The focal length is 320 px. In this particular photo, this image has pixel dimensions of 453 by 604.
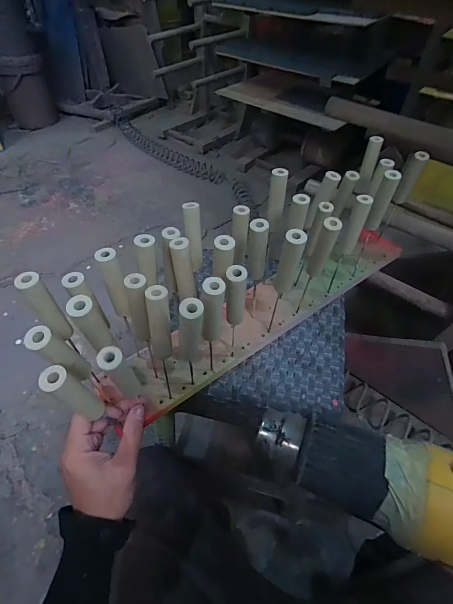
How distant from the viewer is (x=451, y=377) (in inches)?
28.24

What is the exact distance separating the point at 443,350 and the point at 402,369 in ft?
0.53

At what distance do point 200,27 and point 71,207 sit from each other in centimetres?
124.0

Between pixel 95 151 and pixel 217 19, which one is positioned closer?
pixel 217 19

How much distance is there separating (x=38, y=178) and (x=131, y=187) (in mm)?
627

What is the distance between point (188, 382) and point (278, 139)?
64.54 inches

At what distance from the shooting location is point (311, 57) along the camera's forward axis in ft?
4.88

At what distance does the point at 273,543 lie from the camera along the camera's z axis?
705mm

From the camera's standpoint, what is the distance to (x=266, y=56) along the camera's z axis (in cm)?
164.7

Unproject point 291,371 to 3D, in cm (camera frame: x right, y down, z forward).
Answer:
(9.0, 9.5, 43.9)

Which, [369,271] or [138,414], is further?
[369,271]

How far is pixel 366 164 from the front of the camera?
476 millimetres

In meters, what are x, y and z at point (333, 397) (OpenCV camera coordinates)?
(0.137, 0.123, 0.411)

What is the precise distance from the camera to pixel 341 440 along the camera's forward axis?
22.1cm

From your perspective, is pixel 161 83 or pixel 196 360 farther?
pixel 161 83

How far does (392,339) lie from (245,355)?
510mm

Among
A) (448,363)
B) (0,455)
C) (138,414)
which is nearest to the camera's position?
(138,414)

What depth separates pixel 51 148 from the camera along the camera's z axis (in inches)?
80.48

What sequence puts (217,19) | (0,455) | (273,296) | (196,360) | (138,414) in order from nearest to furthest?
(138,414) < (196,360) < (273,296) < (0,455) < (217,19)

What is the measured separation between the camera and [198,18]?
5.728 ft

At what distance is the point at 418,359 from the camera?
78.0cm

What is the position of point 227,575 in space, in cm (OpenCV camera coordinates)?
(0.2, 37.0, 42.9)

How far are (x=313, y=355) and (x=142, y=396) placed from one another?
0.785 ft
